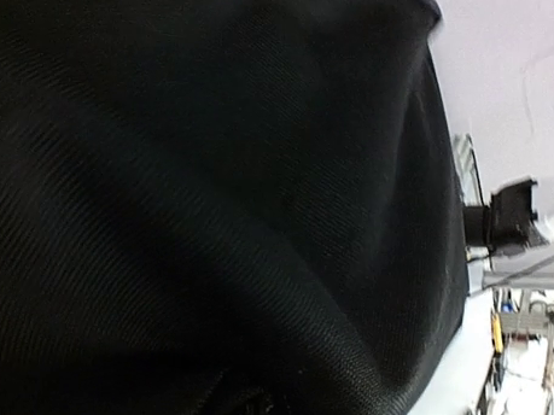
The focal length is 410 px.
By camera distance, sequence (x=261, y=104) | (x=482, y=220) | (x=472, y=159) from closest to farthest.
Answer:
(x=261, y=104) < (x=482, y=220) < (x=472, y=159)

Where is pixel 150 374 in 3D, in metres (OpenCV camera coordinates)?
(-0.028, 0.038, 0.085)

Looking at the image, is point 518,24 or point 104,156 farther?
point 518,24

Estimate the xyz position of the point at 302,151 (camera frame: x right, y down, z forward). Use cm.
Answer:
(0.8, -1.7, 12.3)

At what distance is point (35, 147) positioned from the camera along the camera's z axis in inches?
2.86

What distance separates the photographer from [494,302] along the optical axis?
884 mm

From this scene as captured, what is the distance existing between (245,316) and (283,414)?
0.025 meters

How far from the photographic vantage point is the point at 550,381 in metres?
2.194

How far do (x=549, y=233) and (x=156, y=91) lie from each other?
18.35 inches

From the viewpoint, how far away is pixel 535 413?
211.7 centimetres

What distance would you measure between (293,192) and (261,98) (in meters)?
0.029

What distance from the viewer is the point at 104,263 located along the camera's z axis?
0.082 m

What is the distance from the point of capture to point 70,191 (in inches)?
3.06

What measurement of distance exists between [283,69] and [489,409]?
330.4 centimetres

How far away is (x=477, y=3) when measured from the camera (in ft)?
1.674

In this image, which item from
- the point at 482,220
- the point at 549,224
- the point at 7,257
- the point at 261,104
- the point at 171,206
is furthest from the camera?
the point at 482,220

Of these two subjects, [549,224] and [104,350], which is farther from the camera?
[549,224]

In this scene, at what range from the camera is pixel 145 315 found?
0.286ft

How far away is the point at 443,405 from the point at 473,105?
50.0 centimetres

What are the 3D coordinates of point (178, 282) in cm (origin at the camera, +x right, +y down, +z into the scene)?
(-2.2, 1.7, 9.0)

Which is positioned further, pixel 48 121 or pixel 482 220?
pixel 482 220

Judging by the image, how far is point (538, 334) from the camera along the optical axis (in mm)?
2588

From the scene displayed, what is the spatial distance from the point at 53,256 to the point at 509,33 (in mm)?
646
